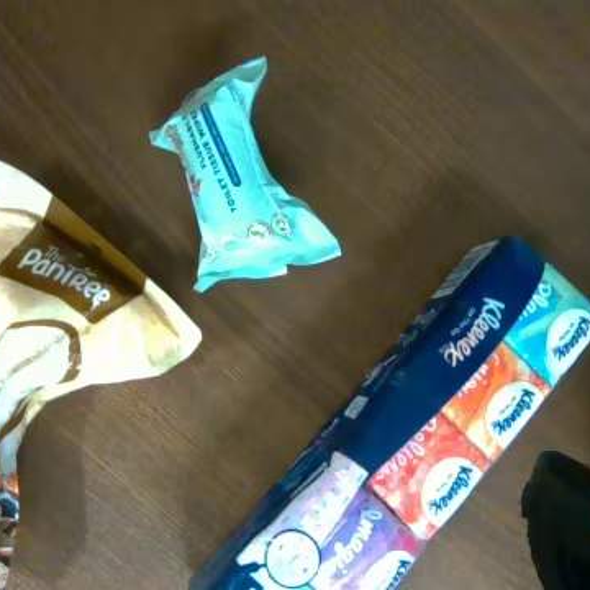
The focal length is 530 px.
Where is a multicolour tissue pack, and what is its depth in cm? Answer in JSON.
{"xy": [384, 476], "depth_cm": 26.7}
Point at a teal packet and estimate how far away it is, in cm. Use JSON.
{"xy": [263, 231], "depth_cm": 28.4}
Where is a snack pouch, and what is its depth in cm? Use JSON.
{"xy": [77, 326], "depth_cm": 27.1}
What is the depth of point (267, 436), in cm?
32.1
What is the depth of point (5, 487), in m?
0.281
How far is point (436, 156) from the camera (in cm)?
35.4
